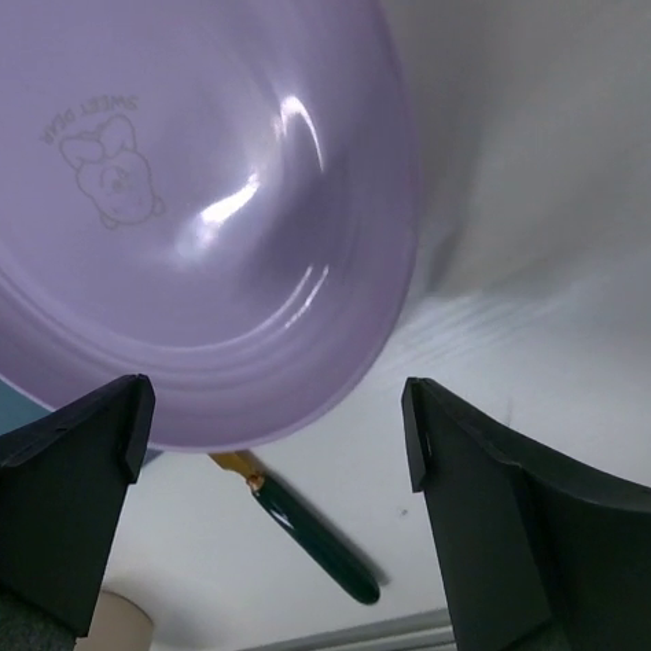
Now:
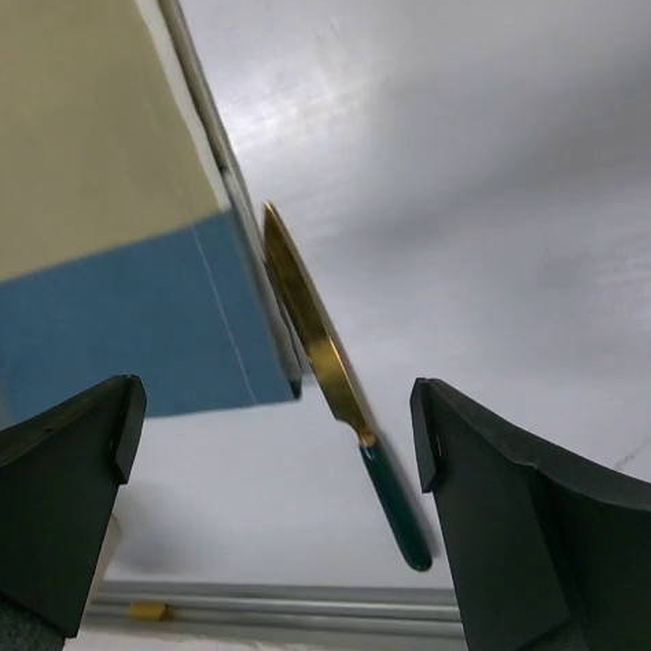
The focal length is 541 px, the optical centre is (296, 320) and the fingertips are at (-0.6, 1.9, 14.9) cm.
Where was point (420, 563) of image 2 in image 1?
[367, 597]
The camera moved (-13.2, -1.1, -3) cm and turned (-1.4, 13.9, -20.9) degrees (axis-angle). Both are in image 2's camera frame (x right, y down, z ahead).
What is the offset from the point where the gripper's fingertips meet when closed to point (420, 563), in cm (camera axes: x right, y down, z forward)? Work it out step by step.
Same point in image 1: (367, 597)
Lens distortion: small
Corrected for the turn = (367, 597) rotated by (1.4, -13.9, 20.9) degrees = (136, 569)
Disparity in x = 136 - 420 = -284 px
Pixels from centre = 136 - 296 = -160 px
Depth = (focal length * move right - pixels from centre * move ahead) / disparity = (541 * (-13.2) - (-160) * (-3)) / (-284) = (-7141.2 - 480) / (-284) = -7621.2 / (-284) = 26.8 cm
Right of the camera ~ 6.2 cm
Down from the camera ~ 12.2 cm
Offset = (right, down, depth) - fingertips = (6.2, 12.2, 26.8) - (-0.6, 1.9, 14.9) = (6.8, 10.3, 11.9) cm
Between the fingers? no
